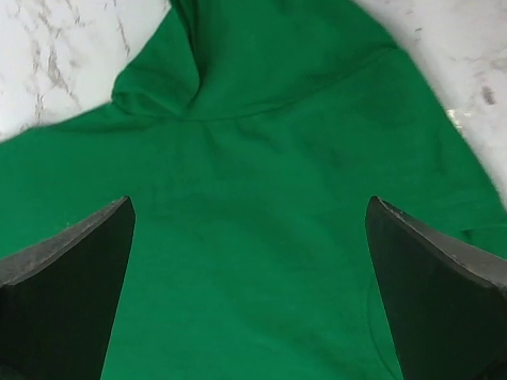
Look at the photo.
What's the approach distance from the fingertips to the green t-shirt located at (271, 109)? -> 129 mm
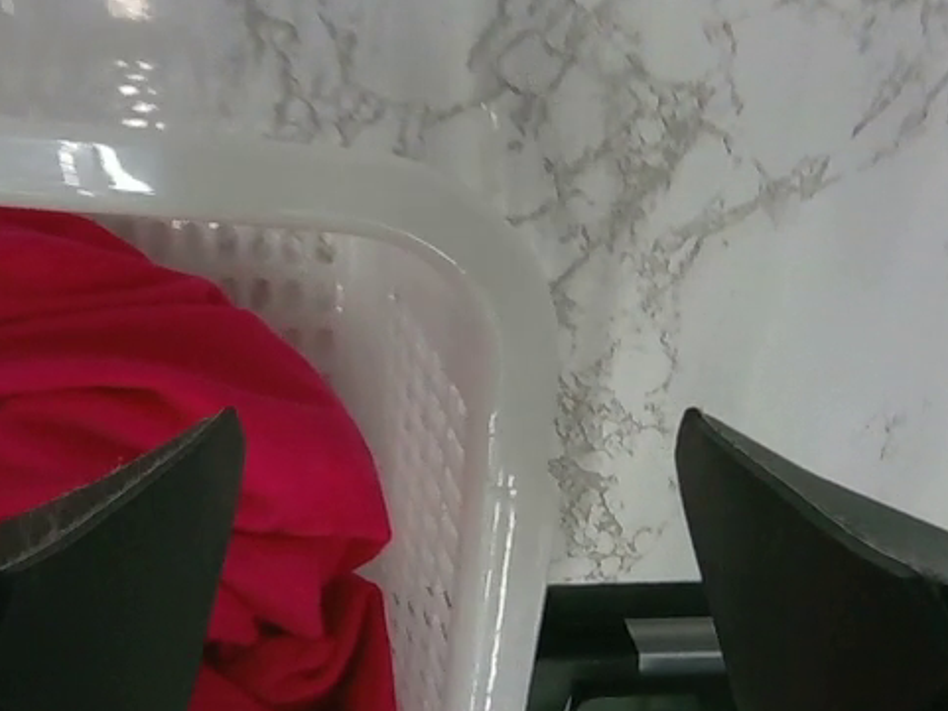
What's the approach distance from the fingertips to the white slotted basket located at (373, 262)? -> 89 mm
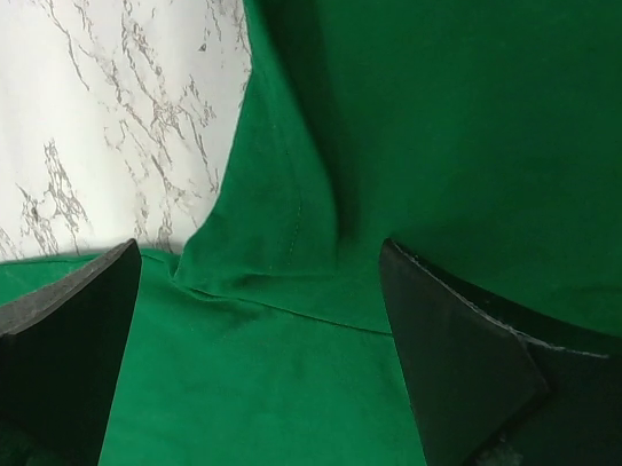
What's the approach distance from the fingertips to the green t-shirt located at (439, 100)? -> 22 mm
